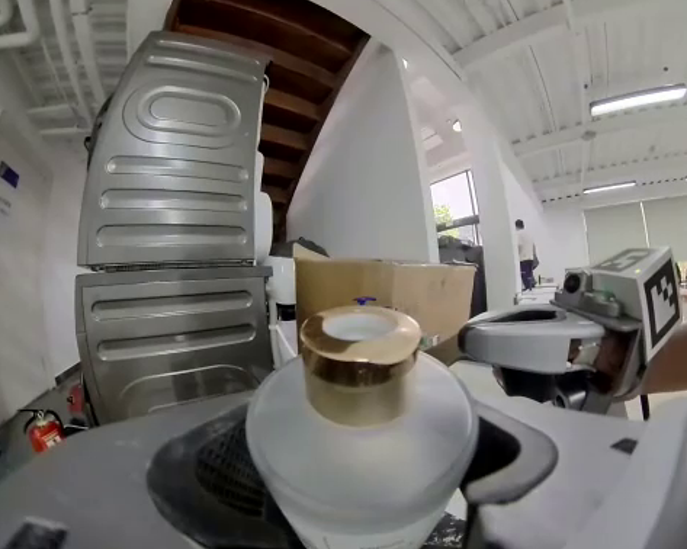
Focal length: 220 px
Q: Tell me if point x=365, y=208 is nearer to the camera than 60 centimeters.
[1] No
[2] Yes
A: [1] No
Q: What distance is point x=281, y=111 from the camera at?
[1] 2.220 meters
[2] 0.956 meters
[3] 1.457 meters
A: [3] 1.457 meters
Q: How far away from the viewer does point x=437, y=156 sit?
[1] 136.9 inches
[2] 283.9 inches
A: [1] 136.9 inches
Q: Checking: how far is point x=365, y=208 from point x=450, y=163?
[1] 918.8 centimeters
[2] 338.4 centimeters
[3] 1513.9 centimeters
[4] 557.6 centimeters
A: [2] 338.4 centimeters
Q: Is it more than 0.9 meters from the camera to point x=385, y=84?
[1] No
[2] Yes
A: [2] Yes
